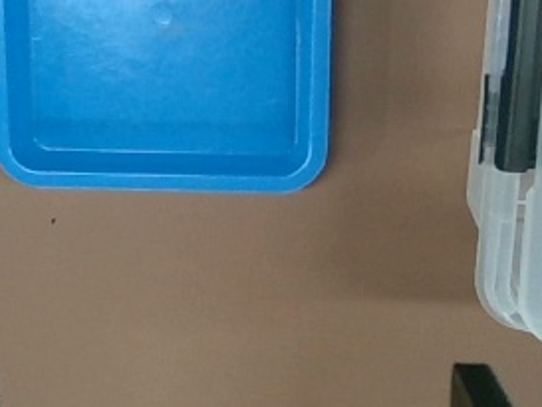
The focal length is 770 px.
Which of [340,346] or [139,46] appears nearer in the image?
[139,46]

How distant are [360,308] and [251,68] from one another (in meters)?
0.220

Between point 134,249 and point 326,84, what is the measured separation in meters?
0.213

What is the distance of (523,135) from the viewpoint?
1.445ft

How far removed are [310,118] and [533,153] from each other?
19.0 cm

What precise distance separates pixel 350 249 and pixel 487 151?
0.686ft

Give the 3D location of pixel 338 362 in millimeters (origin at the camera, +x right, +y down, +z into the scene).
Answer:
(57, 133, 670)

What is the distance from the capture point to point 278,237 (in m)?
0.642

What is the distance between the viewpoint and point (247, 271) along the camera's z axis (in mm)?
651

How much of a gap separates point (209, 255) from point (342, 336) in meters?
0.132

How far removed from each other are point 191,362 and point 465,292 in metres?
0.238

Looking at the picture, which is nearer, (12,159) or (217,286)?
(12,159)

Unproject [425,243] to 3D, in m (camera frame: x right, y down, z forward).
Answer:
(0.127, 0.031, 0.640)

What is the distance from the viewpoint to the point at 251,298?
65.7 cm

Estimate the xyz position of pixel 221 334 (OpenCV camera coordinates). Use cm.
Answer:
(-4.2, 10.9, 66.7)

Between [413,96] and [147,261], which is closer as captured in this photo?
[413,96]

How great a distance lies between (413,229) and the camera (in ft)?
2.091

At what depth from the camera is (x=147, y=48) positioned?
0.606 meters

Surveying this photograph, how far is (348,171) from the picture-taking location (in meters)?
0.626

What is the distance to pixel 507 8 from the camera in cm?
43.1

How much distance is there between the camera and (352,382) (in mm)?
675
